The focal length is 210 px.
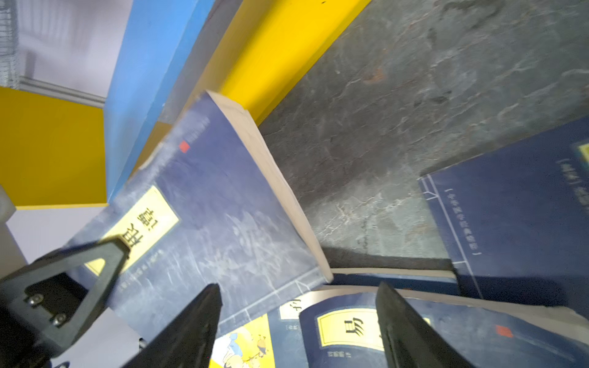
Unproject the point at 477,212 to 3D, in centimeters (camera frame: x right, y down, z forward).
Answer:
(13.5, 2.5, 15.5)

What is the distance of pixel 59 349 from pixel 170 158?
0.479 feet

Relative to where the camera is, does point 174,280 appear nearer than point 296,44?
Yes

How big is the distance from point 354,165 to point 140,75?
27.8 centimetres

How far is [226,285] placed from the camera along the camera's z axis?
13.8 centimetres

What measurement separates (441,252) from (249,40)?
35.4 centimetres

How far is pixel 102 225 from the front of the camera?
152mm

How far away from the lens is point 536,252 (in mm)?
135

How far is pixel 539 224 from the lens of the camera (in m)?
0.134

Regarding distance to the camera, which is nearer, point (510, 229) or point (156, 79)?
point (510, 229)

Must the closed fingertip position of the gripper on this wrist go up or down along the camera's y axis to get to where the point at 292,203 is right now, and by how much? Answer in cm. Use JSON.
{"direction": "up", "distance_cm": 3.5}

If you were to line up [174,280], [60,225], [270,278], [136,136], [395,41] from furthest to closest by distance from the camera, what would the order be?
[60,225] > [136,136] > [395,41] > [174,280] > [270,278]

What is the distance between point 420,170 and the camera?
0.590 feet

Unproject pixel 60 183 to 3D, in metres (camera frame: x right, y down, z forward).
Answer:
(-0.377, 0.009, 0.329)

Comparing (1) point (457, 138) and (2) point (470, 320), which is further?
(1) point (457, 138)

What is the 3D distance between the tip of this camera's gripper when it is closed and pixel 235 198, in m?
0.063

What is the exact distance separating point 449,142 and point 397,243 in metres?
0.092

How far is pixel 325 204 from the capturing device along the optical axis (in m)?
0.239

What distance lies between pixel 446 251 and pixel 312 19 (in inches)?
10.41

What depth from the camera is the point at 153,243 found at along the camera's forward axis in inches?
5.81

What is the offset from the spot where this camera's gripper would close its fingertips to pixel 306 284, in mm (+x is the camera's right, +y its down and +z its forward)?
(7, 8, 27)

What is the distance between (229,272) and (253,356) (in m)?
0.190

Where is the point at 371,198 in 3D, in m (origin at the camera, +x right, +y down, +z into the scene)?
(0.075, 0.019, 0.206)

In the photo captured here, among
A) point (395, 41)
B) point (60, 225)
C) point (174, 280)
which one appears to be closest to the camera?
point (174, 280)

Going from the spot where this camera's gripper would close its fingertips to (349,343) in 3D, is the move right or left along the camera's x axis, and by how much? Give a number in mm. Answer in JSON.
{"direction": "right", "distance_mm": 46}

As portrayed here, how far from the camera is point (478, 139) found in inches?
6.13

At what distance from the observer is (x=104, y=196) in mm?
360
